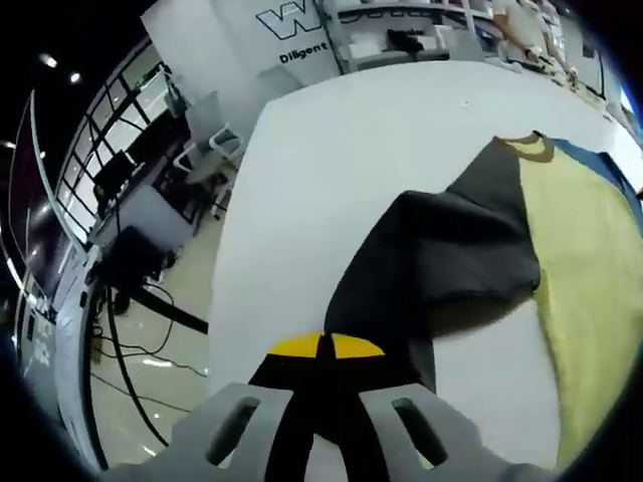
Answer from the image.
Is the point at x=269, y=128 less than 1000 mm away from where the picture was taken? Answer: yep
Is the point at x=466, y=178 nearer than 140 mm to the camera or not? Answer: nope
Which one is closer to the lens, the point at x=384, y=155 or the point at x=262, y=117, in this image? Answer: the point at x=384, y=155
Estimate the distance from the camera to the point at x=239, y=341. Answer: 170 mm
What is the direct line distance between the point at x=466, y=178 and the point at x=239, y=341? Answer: 283 mm
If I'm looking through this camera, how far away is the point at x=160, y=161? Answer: 1301 mm
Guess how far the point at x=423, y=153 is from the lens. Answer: 236 mm
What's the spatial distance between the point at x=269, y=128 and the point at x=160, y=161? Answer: 1551 mm
